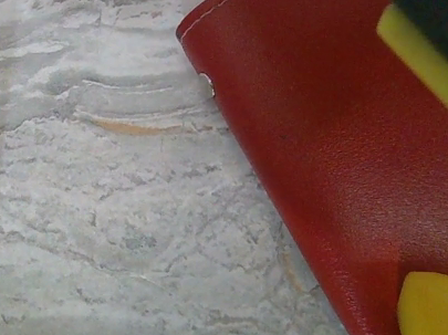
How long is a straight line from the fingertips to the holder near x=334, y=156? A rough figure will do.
0.05m
